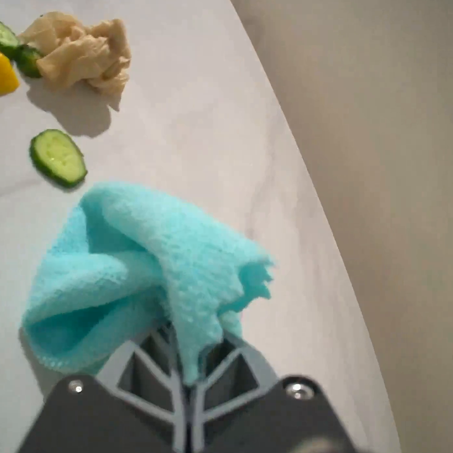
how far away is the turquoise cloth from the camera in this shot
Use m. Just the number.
0.106
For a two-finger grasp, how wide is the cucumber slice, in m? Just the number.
0.031
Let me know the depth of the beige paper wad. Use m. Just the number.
0.161
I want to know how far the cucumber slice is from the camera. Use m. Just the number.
0.153
